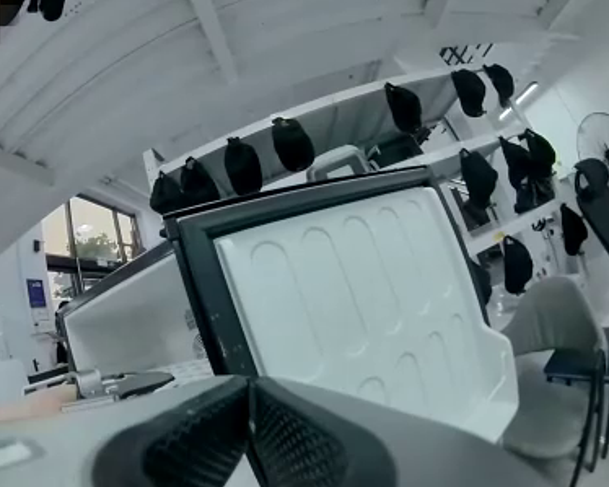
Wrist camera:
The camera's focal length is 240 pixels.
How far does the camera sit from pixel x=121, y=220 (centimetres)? It's roughly 482.9 cm from the lens.
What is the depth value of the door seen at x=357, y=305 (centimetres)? The camera is 27.9 cm from the door seen at x=357, y=305.
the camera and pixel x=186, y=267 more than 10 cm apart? Yes
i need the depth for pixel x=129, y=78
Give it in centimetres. 133.3 cm from the camera.
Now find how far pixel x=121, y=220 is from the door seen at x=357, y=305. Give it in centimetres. Straight line: 637.5 cm.
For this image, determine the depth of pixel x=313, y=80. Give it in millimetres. It's roughly 2272 mm from the lens.
